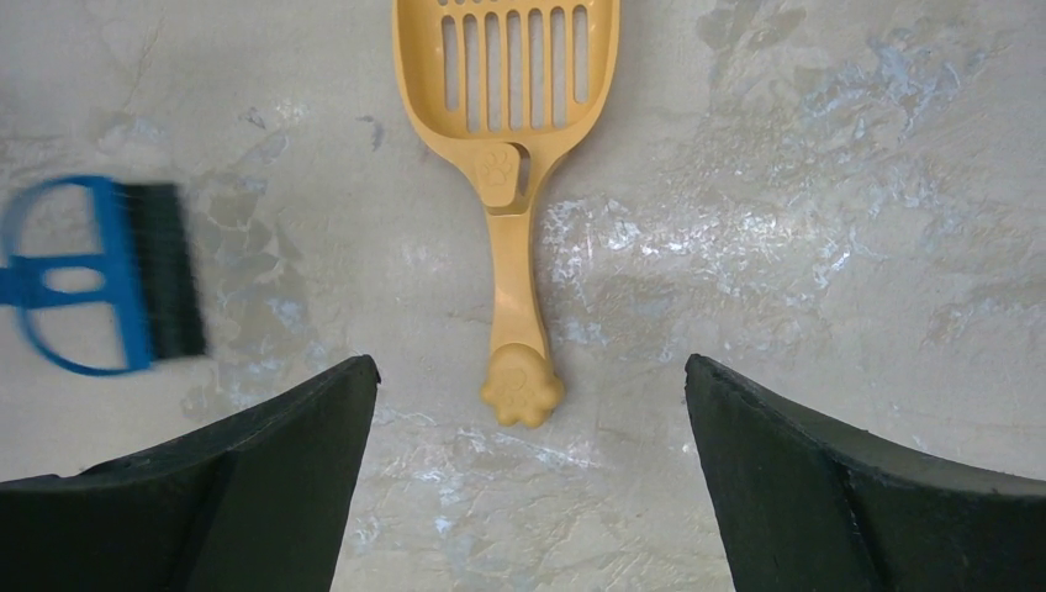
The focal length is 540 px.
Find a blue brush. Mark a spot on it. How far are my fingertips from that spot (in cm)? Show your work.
Where the fingertips would meet: at (526, 398), depth ≈ 14.8 cm
Blue brush: at (143, 262), depth ≈ 30.7 cm
Ahead = object depth - fingertip depth = 30.7 - 14.8 = 15.9 cm
Right of the fingertips ≈ -22.4 cm
Down from the fingertips ≈ -5.0 cm
Straight-line distance = √(ahead² + right² + down²) = √(15.9² + (-22.4)² + (-5.0)²) = 27.9 cm
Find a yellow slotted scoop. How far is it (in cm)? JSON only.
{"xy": [506, 62], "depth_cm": 26.7}
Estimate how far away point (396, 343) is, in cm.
28.6
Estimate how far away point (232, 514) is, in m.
0.079
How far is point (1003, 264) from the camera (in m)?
0.240
